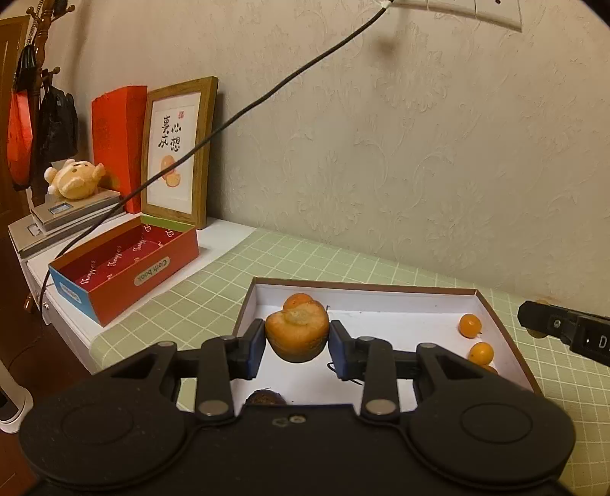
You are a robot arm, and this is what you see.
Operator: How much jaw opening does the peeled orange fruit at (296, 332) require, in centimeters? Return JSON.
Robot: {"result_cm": 3.6}
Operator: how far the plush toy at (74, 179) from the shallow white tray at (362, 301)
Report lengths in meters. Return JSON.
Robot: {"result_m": 0.781}
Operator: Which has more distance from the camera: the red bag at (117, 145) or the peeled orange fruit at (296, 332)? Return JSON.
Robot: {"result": "red bag"}
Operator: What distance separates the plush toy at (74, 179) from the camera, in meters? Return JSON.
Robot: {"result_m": 0.577}
